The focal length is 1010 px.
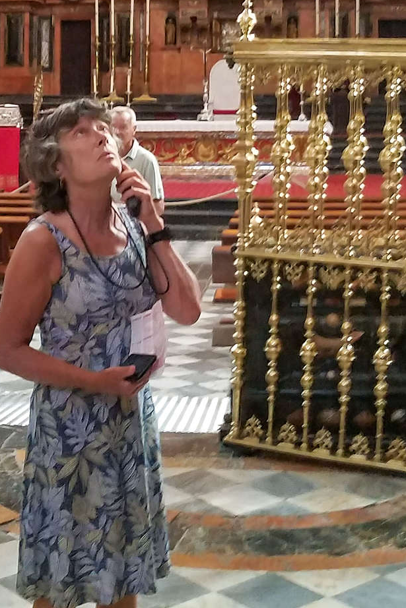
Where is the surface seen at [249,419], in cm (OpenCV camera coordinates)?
(21, 53, 464)

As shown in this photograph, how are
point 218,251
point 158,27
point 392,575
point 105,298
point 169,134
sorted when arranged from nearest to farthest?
point 105,298 → point 392,575 → point 218,251 → point 169,134 → point 158,27

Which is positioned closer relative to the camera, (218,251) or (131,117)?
(131,117)

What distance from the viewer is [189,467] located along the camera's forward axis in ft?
14.6

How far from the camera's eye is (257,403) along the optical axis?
4.70 m

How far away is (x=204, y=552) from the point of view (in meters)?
3.54

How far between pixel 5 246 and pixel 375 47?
408 cm

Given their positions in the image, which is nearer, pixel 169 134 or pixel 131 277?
pixel 131 277

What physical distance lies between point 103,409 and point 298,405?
8.66 feet

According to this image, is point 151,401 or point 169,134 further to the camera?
point 169,134

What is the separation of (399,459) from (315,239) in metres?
1.03

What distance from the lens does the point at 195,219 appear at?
12.3 metres

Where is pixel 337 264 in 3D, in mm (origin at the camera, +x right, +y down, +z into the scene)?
(592, -177, 4449)

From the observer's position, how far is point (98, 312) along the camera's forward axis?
6.91ft

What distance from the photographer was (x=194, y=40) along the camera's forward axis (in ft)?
59.8

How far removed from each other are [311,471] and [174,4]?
15118mm

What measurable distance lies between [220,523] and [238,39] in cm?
210

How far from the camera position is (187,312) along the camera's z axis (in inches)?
88.7

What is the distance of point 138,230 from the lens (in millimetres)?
2246

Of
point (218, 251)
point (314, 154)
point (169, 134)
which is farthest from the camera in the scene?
point (169, 134)

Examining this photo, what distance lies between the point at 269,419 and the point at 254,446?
0.15 m

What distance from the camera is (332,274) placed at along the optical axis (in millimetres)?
4474

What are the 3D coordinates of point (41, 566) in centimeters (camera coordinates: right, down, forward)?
(-34, 55, 213)
